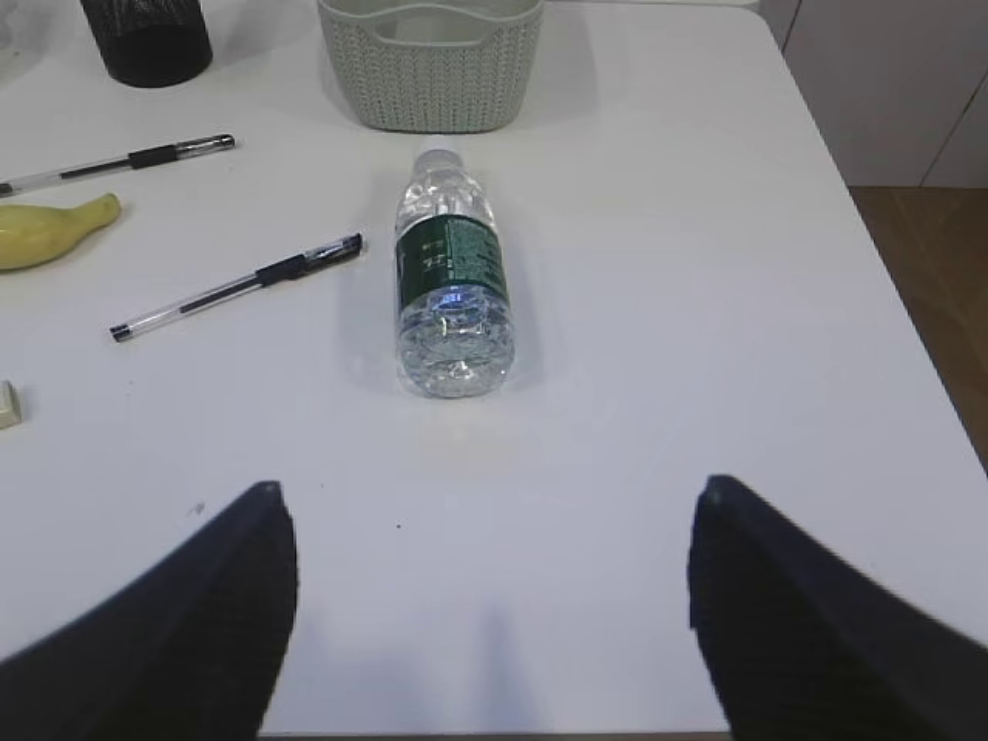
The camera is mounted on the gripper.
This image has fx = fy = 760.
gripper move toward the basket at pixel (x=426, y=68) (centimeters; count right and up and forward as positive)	-3, 3, 43
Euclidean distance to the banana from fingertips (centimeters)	42
